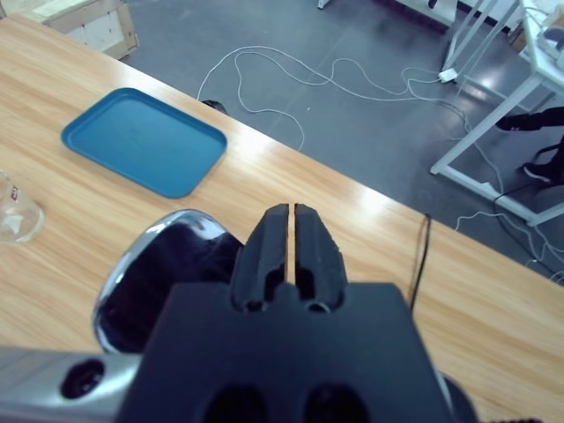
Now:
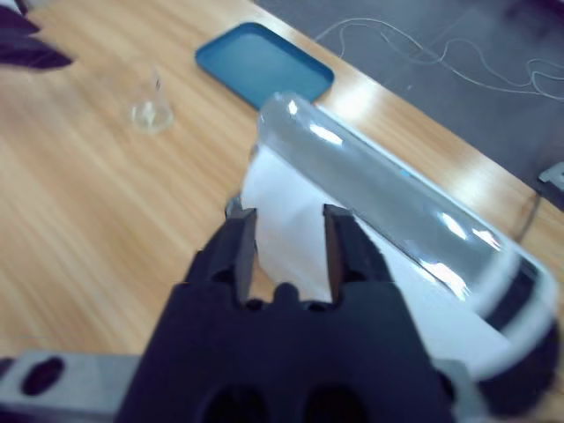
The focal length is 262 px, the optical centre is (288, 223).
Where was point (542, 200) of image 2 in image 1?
[432, 222]
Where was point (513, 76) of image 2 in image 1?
[392, 86]
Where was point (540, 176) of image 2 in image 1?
[431, 170]
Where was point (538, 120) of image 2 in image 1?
[419, 121]
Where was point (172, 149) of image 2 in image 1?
[49, 258]
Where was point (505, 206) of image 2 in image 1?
[403, 236]
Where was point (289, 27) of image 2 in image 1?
[169, 88]
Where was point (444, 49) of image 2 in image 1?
[332, 70]
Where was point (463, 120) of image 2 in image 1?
[360, 132]
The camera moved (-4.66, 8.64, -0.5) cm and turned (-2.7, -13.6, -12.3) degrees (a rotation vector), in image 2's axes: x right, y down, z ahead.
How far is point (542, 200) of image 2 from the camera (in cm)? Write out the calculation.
In image 1: (432, 222)
Lens distortion: small
With the camera's turn undone = (432, 222) rotated by (2.7, 13.6, 12.3) degrees = (524, 252)
Disparity in y = 252 − 200 = 52 px
Pixels from centre = 252 − 223 = 29 px
Depth = (focal length × move down − pixels from centre × move ahead) ÷ disparity = (262 × 8.64 − 29 × (-0.5)) ÷ 52 = (2263.68 − (-14.5)) ÷ 52 = 2278.18 ÷ 52 = 43.8 cm
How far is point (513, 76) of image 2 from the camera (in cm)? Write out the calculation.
In image 1: (392, 86)
Lens distortion: too large to triangulate
Depth by eye ≈ 174.0 cm
